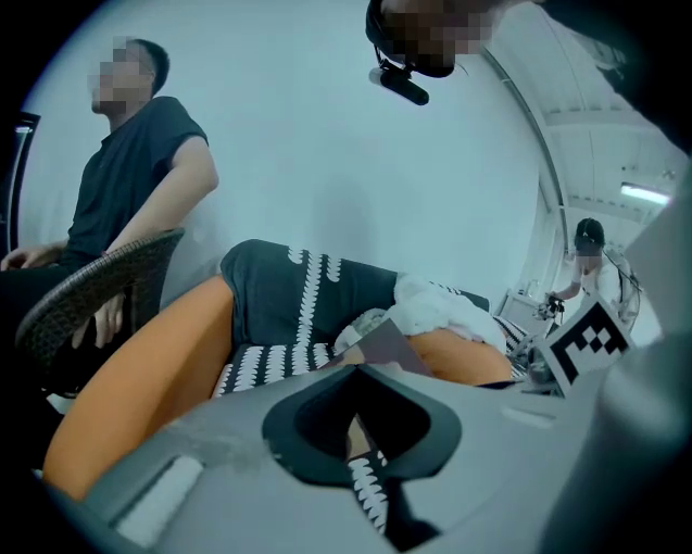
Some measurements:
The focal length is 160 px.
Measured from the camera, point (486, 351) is 42.1 cm away.
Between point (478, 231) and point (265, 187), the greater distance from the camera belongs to point (478, 231).
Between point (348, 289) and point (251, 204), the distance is 40.5 cm.
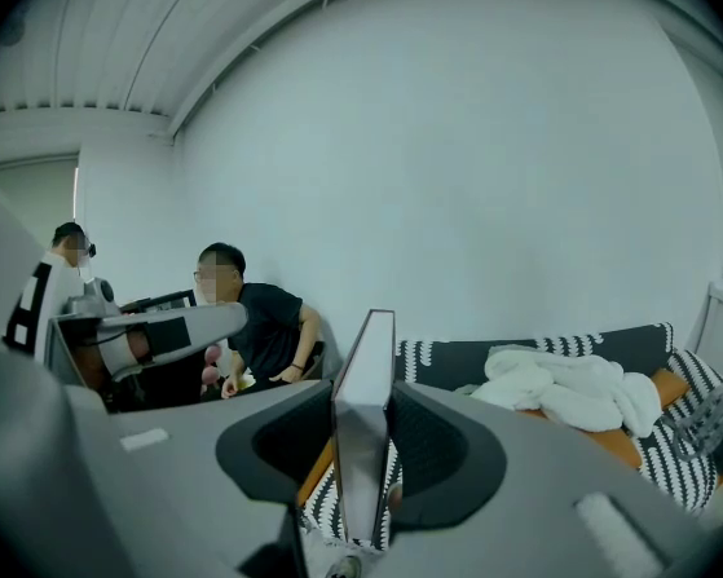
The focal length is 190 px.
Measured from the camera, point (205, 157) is 114.3 cm away.
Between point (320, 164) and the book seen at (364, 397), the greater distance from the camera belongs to point (320, 164).
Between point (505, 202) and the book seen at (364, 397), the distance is 74.5 cm.
